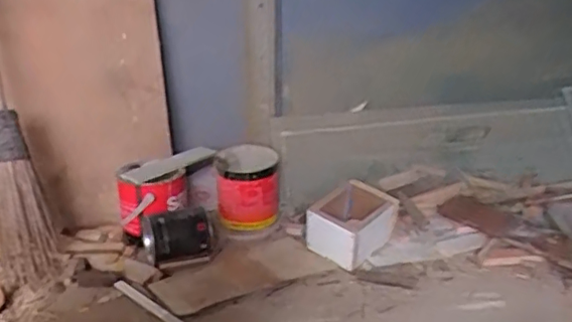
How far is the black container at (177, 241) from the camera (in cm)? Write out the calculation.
Endpoints: (143, 244), (213, 231)
Actual size: about 15.4 cm
Size in pixels = sqrt((213 - 143)^2 + (244 - 231)^2) = 71 px
Focal length: about 600 px
Depth = focal length * actual size / size in pixels = 600 * 15.4 / 71 = 130.1 cm
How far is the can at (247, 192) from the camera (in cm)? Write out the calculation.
Endpoints: (247, 143), (247, 230)
Actual size: about 21.0 cm
Size in pixels = 230 - 143 = 87 px
Depth = focal length * actual size / size in pixels = 600 * 21.0 / 87 = 144.8 cm
